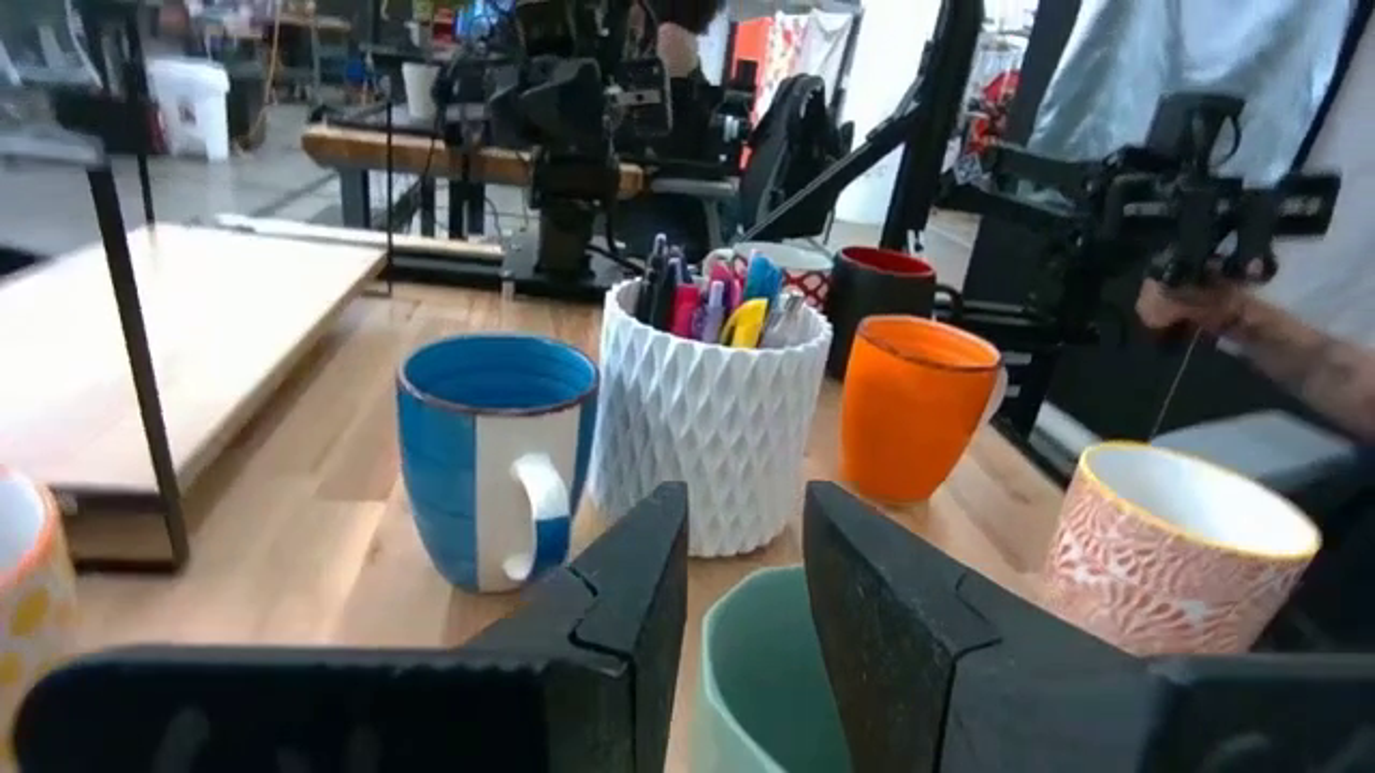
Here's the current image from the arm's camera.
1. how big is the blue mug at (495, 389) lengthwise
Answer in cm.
12.0
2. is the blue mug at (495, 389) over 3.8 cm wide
Yes
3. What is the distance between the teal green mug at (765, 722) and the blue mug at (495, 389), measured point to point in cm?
20.9
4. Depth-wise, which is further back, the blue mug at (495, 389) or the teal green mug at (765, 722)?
blue mug
